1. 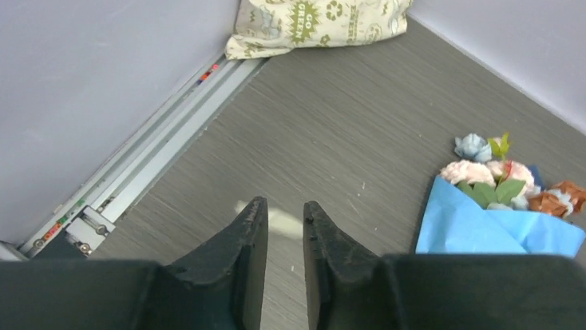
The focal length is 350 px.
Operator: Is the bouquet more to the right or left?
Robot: right
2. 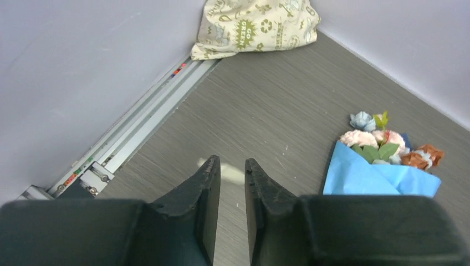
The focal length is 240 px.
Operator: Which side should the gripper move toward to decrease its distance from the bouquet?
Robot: right
